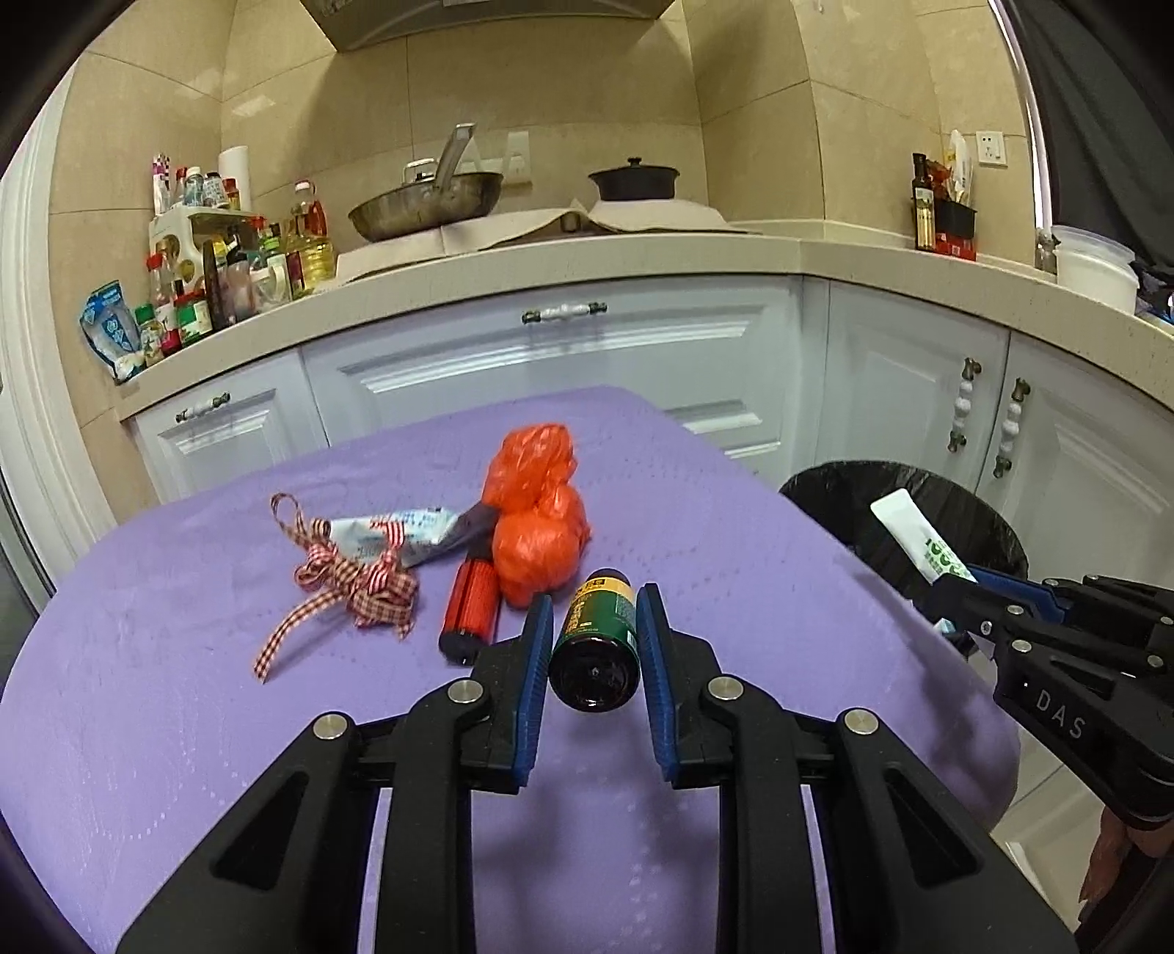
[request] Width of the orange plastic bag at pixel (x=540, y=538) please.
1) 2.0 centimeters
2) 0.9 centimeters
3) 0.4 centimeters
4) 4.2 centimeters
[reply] 4)
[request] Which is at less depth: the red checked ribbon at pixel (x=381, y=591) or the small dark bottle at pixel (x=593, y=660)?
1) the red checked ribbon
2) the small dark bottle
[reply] 2)
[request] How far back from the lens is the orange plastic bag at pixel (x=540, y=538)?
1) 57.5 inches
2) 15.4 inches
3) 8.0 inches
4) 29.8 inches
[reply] 3)
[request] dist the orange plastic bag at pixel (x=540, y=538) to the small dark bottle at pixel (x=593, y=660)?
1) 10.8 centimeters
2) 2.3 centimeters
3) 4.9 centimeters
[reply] 1)
